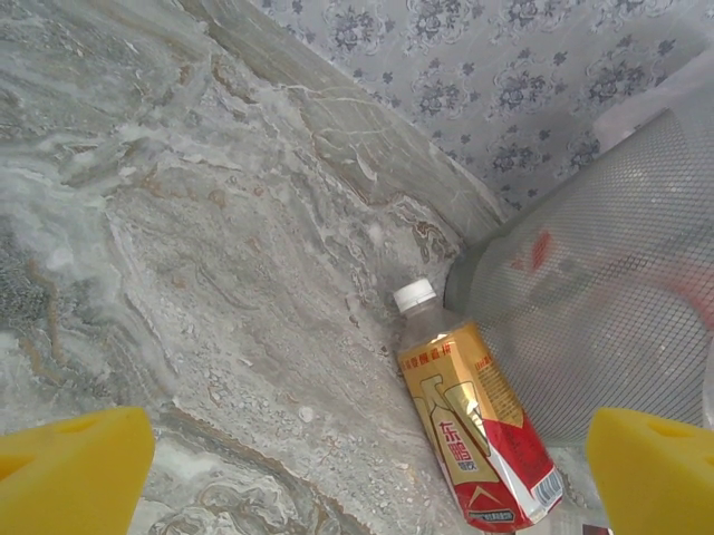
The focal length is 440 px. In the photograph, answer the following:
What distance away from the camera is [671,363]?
0.25 meters

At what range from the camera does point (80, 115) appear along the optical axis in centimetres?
29.1

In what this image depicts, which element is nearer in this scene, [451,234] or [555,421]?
[555,421]

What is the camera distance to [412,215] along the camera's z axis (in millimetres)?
433

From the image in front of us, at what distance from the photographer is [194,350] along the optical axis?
27.1 centimetres

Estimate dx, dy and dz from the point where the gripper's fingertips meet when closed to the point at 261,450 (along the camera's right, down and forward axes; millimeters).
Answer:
(-64, 78, 177)

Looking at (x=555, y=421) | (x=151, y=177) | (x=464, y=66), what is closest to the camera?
(x=151, y=177)

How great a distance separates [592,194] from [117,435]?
1.034 ft

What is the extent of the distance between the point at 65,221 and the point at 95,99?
98 mm

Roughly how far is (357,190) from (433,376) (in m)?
0.18

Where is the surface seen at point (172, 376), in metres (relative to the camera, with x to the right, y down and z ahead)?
(-0.113, 0.064, 0.258)

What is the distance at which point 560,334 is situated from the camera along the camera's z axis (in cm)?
30.0

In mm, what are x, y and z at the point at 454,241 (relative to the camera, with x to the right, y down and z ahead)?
(95, -28, 454)

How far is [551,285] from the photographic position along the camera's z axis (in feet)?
1.01

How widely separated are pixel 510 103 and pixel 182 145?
0.34 metres

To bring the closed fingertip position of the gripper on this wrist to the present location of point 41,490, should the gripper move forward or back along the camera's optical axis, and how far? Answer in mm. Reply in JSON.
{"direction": "back", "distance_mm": 28}

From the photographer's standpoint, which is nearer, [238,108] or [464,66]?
[238,108]

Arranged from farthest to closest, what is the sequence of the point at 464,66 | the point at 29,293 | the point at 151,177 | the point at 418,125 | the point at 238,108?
the point at 418,125 > the point at 464,66 > the point at 238,108 > the point at 151,177 > the point at 29,293

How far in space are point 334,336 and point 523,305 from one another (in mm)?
143

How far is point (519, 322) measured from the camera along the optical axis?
327 mm

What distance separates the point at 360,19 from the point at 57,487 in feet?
1.53

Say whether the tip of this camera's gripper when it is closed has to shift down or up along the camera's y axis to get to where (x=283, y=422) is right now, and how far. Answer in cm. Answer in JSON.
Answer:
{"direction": "down", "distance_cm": 6.6}

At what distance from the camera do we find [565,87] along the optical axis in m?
0.44

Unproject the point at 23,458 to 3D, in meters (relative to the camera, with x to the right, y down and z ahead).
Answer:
(-0.055, 0.031, 0.070)

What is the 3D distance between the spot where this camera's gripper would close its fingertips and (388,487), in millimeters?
245

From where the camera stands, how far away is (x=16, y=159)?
25.8cm

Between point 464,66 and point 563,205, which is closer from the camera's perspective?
point 563,205
